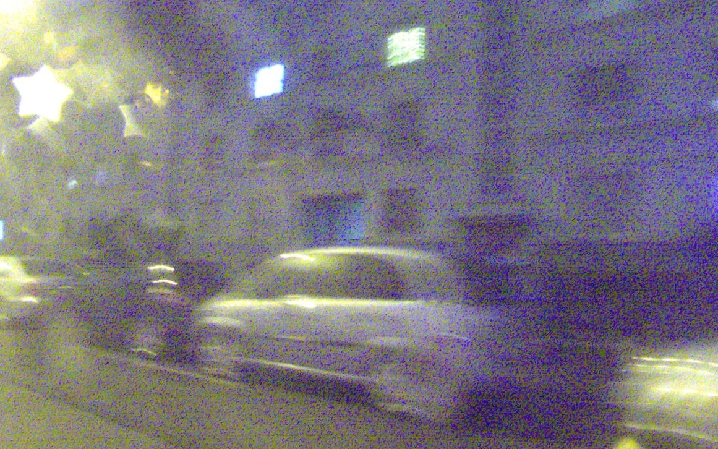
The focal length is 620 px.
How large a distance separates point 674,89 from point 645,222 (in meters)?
3.45

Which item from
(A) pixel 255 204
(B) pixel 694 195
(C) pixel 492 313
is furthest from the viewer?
(A) pixel 255 204

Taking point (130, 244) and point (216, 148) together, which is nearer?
point (130, 244)

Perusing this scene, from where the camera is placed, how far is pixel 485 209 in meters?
20.0

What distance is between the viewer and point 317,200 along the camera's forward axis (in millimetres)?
24774

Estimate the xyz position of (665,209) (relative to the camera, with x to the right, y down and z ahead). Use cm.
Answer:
(800, -36, 1670)

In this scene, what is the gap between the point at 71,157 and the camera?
3703 centimetres

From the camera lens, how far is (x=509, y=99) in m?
20.1

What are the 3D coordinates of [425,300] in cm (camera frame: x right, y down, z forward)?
(59, 67, 556)

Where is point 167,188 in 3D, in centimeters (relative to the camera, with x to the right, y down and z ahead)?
(-988, -182, 3124)

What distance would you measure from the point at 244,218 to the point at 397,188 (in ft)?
26.3

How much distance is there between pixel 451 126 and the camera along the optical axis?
20.9 metres

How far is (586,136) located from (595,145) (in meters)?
0.34

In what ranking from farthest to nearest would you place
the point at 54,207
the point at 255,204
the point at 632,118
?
the point at 54,207 → the point at 255,204 → the point at 632,118

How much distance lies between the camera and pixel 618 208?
17.6m

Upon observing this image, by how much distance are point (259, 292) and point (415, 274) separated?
2.05 meters

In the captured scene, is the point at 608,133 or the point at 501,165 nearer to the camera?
the point at 608,133

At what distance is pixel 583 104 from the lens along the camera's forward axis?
60.2ft

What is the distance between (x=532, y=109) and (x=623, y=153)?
119 inches

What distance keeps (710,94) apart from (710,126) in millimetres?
798

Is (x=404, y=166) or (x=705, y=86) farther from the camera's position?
(x=404, y=166)

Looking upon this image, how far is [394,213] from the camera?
22.2 m

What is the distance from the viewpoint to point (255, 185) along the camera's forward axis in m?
26.6
